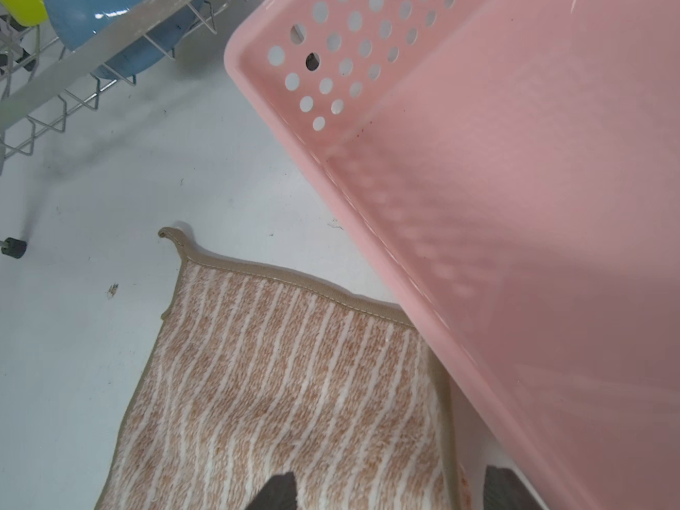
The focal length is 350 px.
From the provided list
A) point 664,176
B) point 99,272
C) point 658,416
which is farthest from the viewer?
point 99,272

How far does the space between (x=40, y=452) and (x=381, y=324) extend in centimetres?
25.6

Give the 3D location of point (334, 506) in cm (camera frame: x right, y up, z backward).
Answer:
(-0.3, -11.8, -16.6)

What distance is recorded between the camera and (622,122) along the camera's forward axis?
18.0 centimetres

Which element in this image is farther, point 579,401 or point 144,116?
point 144,116

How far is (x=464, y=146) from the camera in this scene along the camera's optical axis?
203 mm

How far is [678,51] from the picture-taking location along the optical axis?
18.2 cm

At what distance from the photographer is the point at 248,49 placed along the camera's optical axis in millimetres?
173

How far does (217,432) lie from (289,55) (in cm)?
19.7

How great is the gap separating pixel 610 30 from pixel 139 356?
1.116 feet

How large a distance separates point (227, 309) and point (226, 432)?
2.67 inches

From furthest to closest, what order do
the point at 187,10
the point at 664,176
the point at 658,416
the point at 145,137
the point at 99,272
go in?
the point at 145,137 > the point at 99,272 > the point at 187,10 > the point at 664,176 > the point at 658,416

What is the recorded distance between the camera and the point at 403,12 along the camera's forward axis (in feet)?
0.66

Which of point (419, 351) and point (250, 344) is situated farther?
point (250, 344)

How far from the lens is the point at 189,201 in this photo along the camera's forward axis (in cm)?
26.3

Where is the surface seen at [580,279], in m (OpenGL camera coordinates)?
(0.116, -0.012, -0.164)

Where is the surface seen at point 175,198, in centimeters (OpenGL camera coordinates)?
(-12.4, 3.9, -26.8)

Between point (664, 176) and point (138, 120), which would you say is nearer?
point (664, 176)

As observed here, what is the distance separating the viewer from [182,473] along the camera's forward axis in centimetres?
19.7

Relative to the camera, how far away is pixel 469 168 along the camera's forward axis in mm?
198

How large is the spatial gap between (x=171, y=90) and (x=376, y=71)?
192 mm

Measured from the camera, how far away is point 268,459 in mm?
183

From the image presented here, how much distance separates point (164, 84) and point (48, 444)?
276 millimetres
